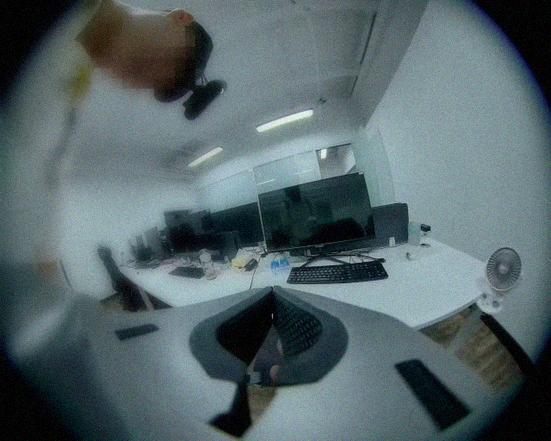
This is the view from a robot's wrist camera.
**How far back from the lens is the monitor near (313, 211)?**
About 0.68 meters from the camera.

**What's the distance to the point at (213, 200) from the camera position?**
Looks like 3.78 meters.

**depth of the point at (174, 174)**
3.16 meters.

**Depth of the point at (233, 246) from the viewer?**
About 1.01 meters.

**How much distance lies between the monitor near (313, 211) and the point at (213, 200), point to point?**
About 3.79 meters.

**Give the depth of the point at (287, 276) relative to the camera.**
About 0.64 meters.

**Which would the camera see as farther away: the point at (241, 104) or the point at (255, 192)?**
The point at (255, 192) is further away.

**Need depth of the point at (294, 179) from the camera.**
Roughly 3.04 meters.

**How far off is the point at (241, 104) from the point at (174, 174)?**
approx 2.69 meters

